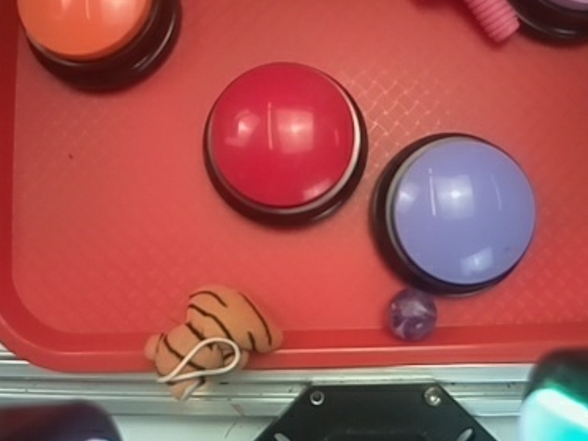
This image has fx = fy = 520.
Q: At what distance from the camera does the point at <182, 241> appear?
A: around 28.6 centimetres
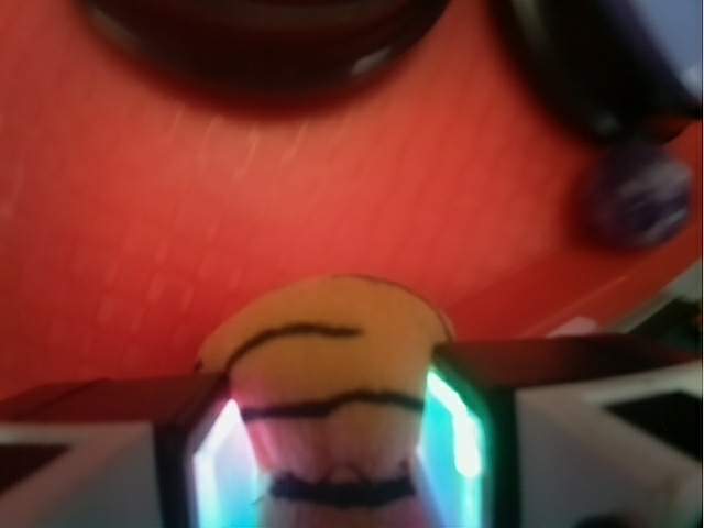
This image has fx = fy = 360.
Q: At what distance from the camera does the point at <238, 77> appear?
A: around 6.6 centimetres
